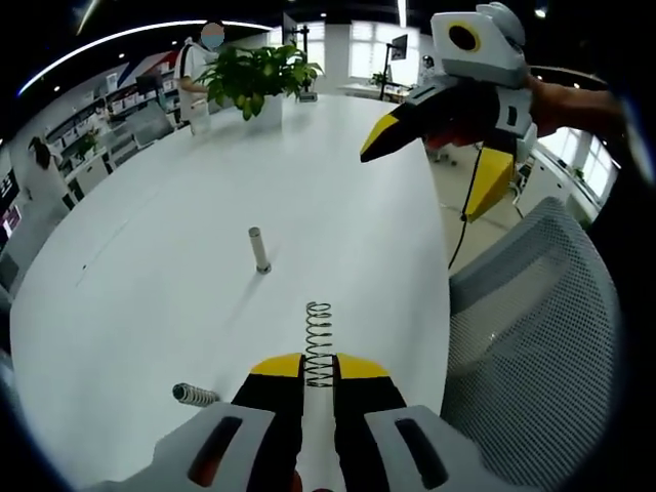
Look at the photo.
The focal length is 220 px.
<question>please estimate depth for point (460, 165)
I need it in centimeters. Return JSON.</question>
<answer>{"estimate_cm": 257.6}</answer>
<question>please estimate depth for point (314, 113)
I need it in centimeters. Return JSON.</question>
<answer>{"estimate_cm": 81.9}</answer>
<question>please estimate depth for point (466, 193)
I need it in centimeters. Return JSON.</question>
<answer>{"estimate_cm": 199.3}</answer>
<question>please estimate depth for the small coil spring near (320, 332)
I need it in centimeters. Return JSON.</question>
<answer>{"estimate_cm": 19.5}</answer>
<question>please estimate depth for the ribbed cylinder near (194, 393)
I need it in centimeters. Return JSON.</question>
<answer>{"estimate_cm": 11.1}</answer>
